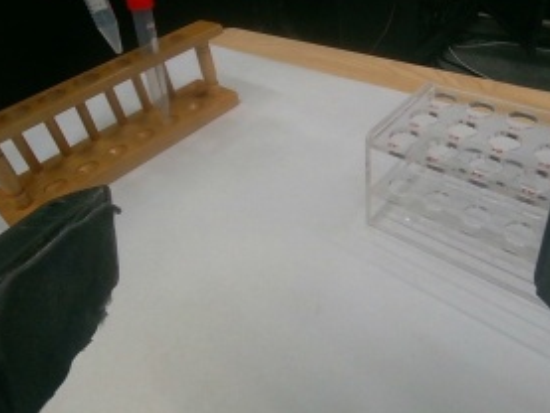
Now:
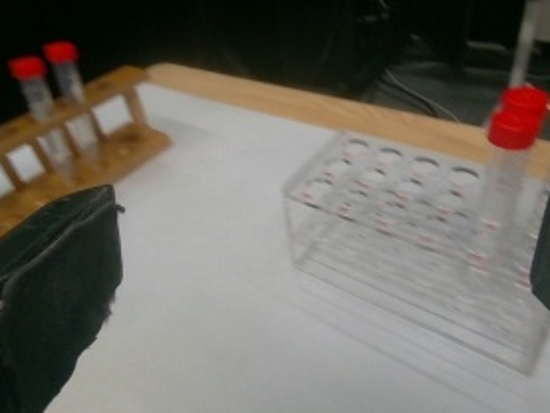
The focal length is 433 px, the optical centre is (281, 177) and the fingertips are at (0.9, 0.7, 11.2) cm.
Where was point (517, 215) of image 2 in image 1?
out of view
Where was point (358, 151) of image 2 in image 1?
[446, 105]
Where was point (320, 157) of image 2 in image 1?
[405, 108]
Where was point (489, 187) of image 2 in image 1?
out of view
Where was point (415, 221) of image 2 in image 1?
[513, 175]
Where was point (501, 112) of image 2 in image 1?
out of view
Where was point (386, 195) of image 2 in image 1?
[478, 148]
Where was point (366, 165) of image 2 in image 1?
[455, 119]
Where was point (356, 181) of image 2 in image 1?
[444, 133]
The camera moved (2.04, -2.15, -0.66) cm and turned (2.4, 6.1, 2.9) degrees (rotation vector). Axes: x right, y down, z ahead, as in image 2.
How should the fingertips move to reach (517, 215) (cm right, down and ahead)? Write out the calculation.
Match in image 1: out of view, so can't triangulate
Depth ≈ 22.3 cm
Right of the camera ≈ 12.3 cm
Down from the camera ≈ 2.0 cm
From the fingertips = (right, down, depth) − fingertips = (12.3, 2.0, 22.3) − (0.9, 0.7, 11.2) = (11.4, 1.3, 11.1) cm
Is that point where the fingertips would close? no
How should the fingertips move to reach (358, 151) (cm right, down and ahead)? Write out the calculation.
Match in image 1: (446, 105)
Lens distortion: small
Without the rotation = (446, 105) rotated by (-2.4, -6.1, -2.9) degrees = (391, 119)
Disparity in x = 391 − 358 = 33 px
Pixels from centre = 391 − 281 = 110 px
Depth = (focal length × move right − pixels from centre × move ahead) ÷ disparity = (433 × 2.04 − 110 × (-0.66)) ÷ 33 = (883.32 − (-72.6)) ÷ 33 = 955.92 ÷ 33 = 29.0 cm
Right of the camera = (x − centre x) × depth ÷ focal length = (358 − 281) × 29.0 ÷ 433 = 5.2 cm
Down from the camera = (y − centre y) × depth ÷ focal length = (151 − 177) × 29.0 ÷ 433 = -1.7 cm
From the fingertips = (right, down, depth) − fingertips = (5.2, -1.7, 29.0) − (0.9, 0.7, 11.2) = (4.3, -2.4, 17.8) cm
Is that point where the fingertips would close? no
